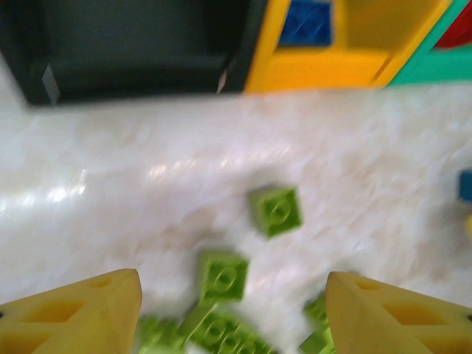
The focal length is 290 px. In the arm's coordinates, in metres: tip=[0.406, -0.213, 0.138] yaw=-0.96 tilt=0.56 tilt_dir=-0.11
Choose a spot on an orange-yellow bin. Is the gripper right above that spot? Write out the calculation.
Orange-yellow bin: pixel (324, 70)
Where the gripper would land: (167, 220)
Gap right in the picture ~ 0.095 m
Gap up in the picture ~ 0.102 m
Picture right, in the arm's axes = (cos(yaw), sin(yaw)) = (cos(-0.96), sin(-0.96)) = (0.574, -0.819)
Picture up, in the arm's axes = (-sin(yaw), cos(yaw)) = (0.819, 0.574)
Move = gap right * picture right + gap up * picture up = 0.095 * (0.574, -0.819) + 0.102 * (0.819, 0.574) = (0.138, -0.019) m
Goal = tip + move = (0.406, -0.213) + (0.138, -0.019) = (0.544, -0.232) m
Distance to move = sqrt(0.138**2 + (-0.019)**2) = 0.139 m
Lined up (within 0.02 m)? 0.139 >= 0.02, so no
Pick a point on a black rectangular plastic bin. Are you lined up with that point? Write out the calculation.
Black rectangular plastic bin: pixel (133, 77)
Where the gripper would land: (167, 220)
Gap right in the picture ~ -0.026 m
Gap up in the picture ~ 0.084 m
Picture right, in the arm's axes = (cos(yaw), sin(yaw)) = (cos(-0.96), sin(-0.96)) = (0.574, -0.819)
Picture up, in the arm's axes = (-sin(yaw), cos(yaw)) = (0.819, 0.574)
Move = gap right * picture right + gap up * picture up = -0.026 * (0.574, -0.819) + 0.084 * (0.819, 0.574) = (0.054, 0.070) m
Goal = tip + move = (0.406, -0.213) + (0.054, 0.070) = (0.460, -0.143) m
Distance to move = sqrt(0.054**2 + 0.070**2) = 0.088 m
Lined up (within 0.02 m)? 0.088 >= 0.02, so no
